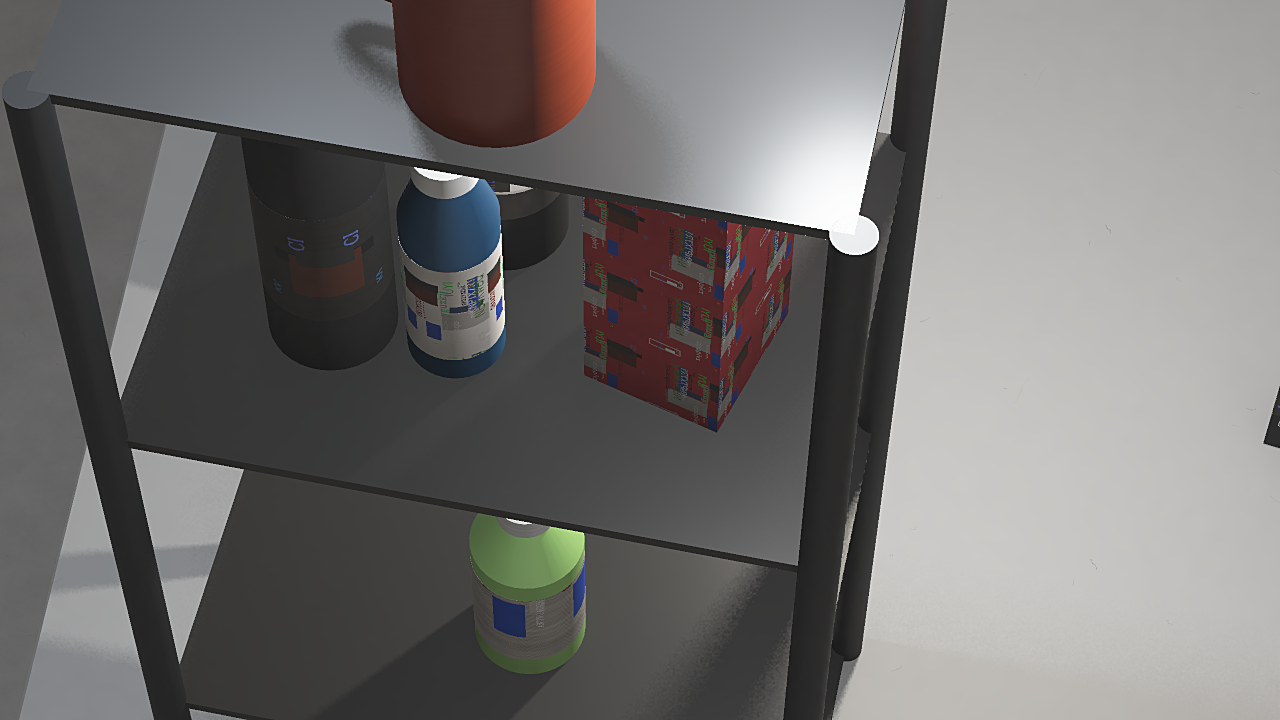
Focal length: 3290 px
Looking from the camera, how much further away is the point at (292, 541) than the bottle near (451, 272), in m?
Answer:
Depth difference is 0.31 meters.
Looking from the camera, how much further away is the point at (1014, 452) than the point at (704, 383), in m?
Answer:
Depth difference is 0.62 meters.
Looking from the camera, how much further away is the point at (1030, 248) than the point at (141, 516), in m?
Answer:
Depth difference is 0.64 meters.
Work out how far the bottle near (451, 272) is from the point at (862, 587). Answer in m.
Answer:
About 0.56 meters, straight-line.
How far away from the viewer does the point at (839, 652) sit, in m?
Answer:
Somewhere near 1.99 meters.
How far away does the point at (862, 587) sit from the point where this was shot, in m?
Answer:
Around 1.92 meters.
